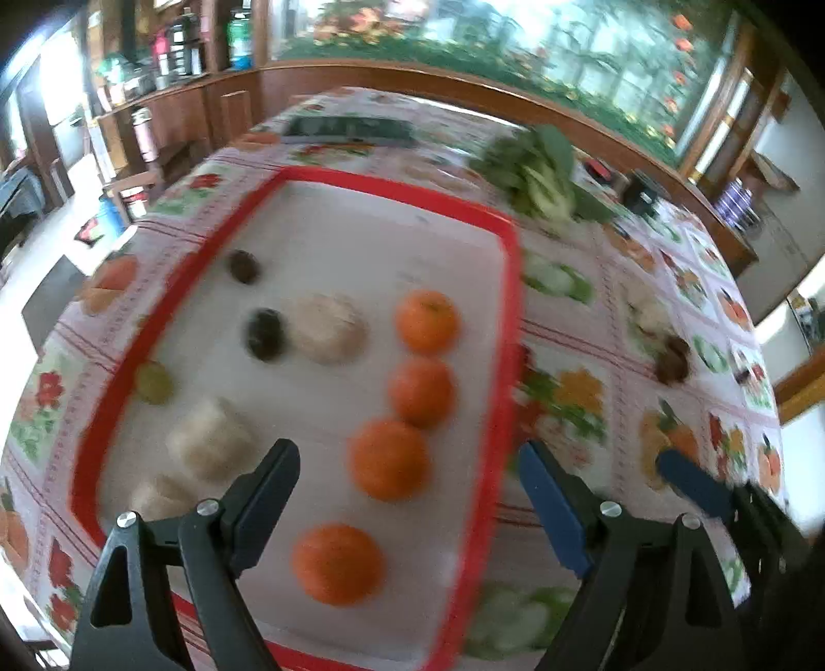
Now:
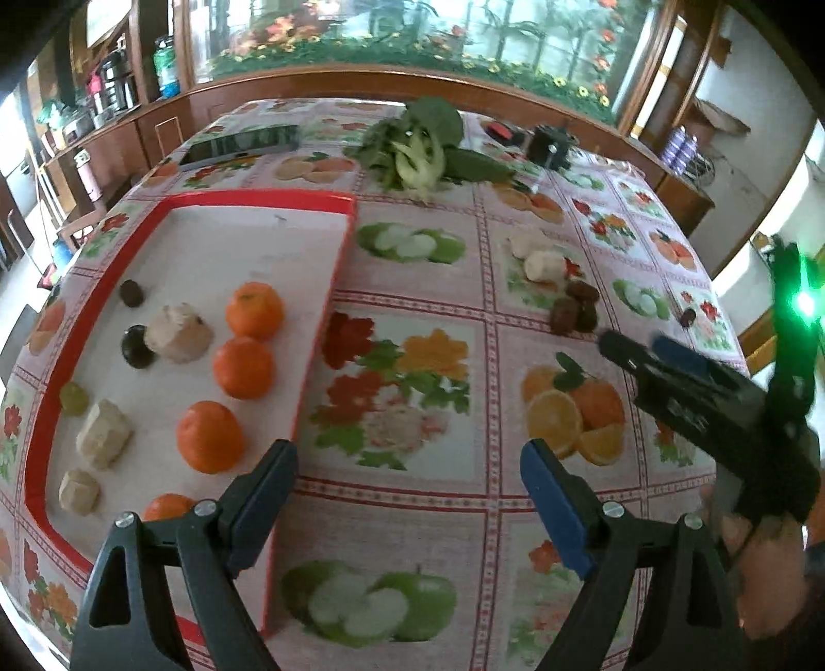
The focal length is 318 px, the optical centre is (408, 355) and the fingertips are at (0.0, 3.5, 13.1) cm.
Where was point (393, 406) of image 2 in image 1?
[552, 434]
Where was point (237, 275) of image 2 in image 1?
[385, 273]
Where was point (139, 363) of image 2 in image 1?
[266, 354]
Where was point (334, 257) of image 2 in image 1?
[499, 278]
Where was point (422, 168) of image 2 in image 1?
[560, 201]
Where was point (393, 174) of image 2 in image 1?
[525, 199]
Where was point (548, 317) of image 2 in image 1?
[655, 366]
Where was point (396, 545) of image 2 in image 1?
[548, 564]
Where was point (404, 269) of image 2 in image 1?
[549, 301]
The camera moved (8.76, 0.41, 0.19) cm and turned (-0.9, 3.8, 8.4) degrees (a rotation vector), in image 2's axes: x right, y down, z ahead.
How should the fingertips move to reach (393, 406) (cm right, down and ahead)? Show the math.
Same point in image 1: (552, 434)
Lens distortion: too large to triangulate
Estimated depth ≈ 17.4 cm
Right of the camera = (x − centre x) × depth / focal length = (393 − 408) × 17.4 / 318 = -0.8 cm
Down from the camera = (y − centre y) × depth / focal length = (406 − 355) × 17.4 / 318 = 2.8 cm
From the fingertips = (right, down, depth) − fingertips = (-0.8, 2.8, 17.4) − (0.0, 3.5, 13.1) = (-0.8, -0.7, 4.3) cm
Between the fingers? no
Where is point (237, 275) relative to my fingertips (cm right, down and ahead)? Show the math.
Same point in image 1: (385, 273)
Lens distortion: too large to triangulate
Estimated depth ≈ 20.2 cm
Right of the camera ≈ -12.4 cm
Down from the camera ≈ -5.8 cm
From the fingertips = (right, down, depth) − fingertips = (-12.4, -5.8, 20.2) − (0.0, 3.5, 13.1) = (-12.4, -9.3, 7.1) cm
Between the fingers? no
